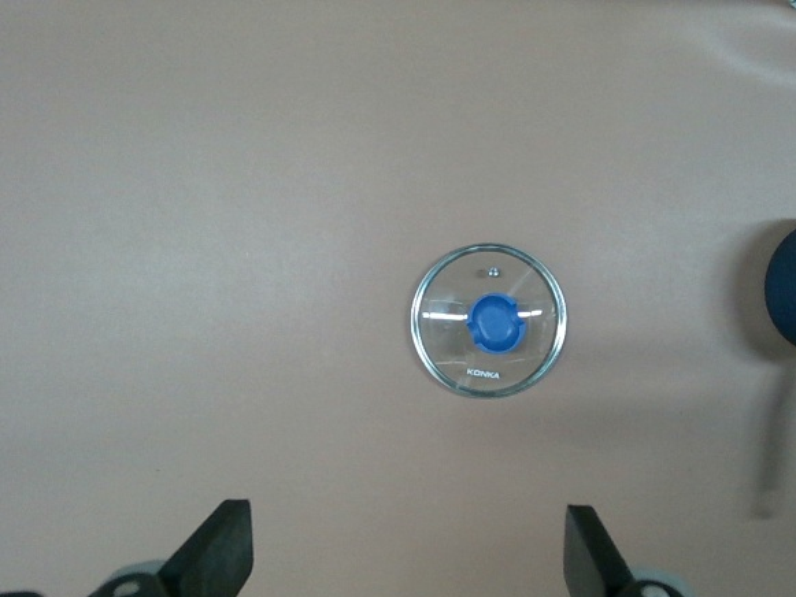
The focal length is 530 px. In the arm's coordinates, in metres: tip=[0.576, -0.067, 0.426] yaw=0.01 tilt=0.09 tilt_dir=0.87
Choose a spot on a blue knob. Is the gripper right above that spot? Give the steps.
Blue knob: pixel (498, 329)
Going straight down, the gripper lands at: (411, 384)
Error right in the picture: about 0.091 m
Error up in the picture: about 0.060 m
Picture right, in the arm's axes = (cos(yaw), sin(yaw)) = (cos(0.01), sin(0.01)) = (1.000, 0.010)
Picture up, in the arm's axes = (-sin(yaw), cos(yaw)) = (-0.010, 1.000)
Move = error right * picture right + error up * picture up = 0.091 * (1.000, 0.010) + 0.060 * (-0.010, 1.000) = (0.090, 0.061) m
Target = tip + move = (0.576, -0.067) + (0.090, 0.061) = (0.666, -0.006) m
Length of the move = sqrt(0.090^2 + 0.061^2) = 0.109 m
Lined up (within 0.02 m)? 0.109 >= 0.02, so no
